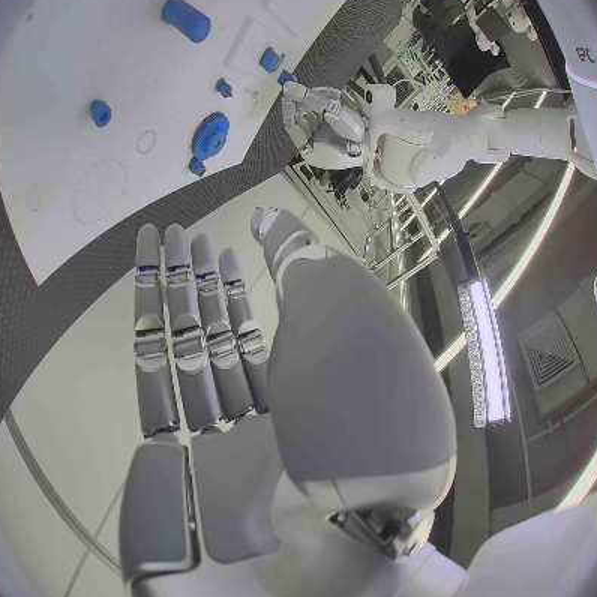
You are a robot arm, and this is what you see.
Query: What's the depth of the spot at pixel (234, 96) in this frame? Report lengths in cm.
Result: 22.7
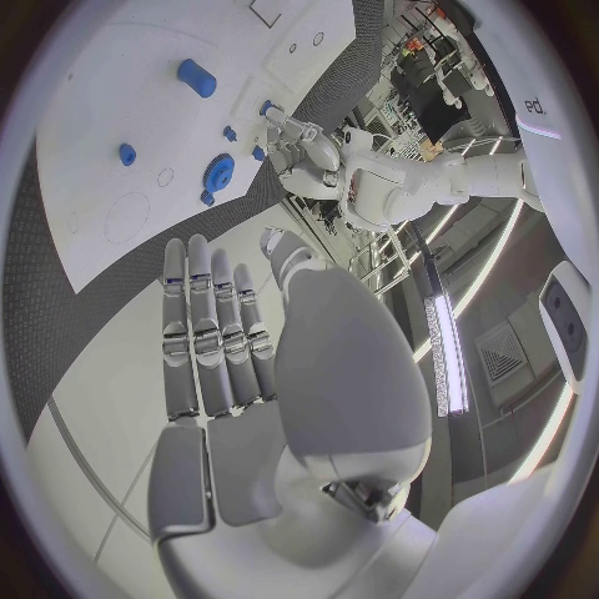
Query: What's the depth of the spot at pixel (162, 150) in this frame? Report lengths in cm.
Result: 13.1
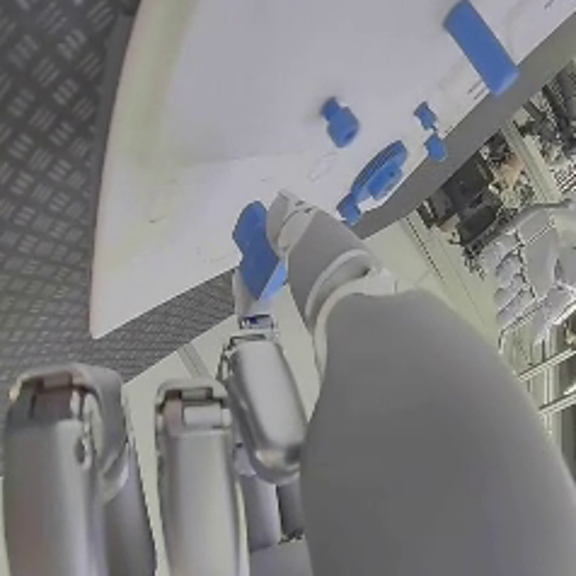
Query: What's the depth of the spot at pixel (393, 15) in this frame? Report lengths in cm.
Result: 10.8
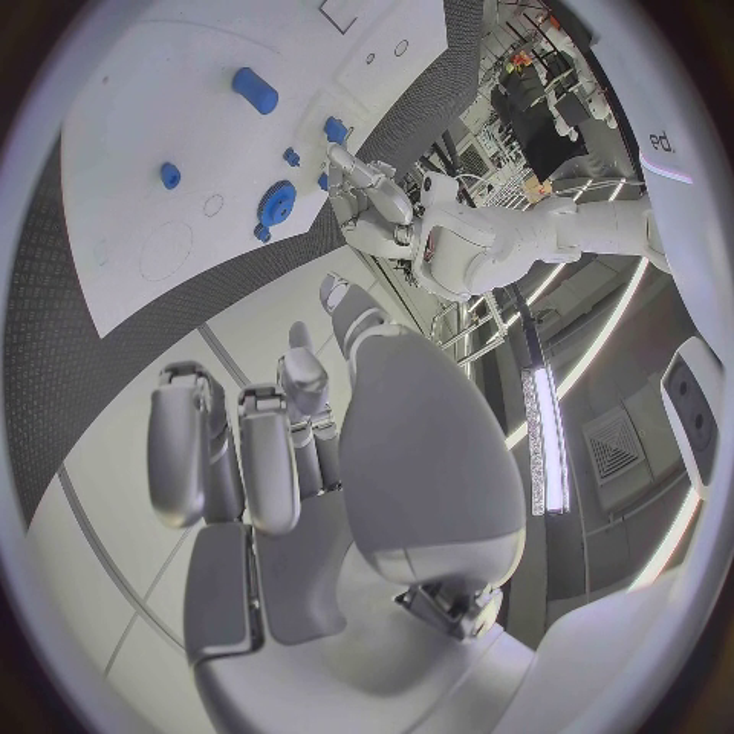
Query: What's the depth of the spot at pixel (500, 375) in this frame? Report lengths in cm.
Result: 246.5
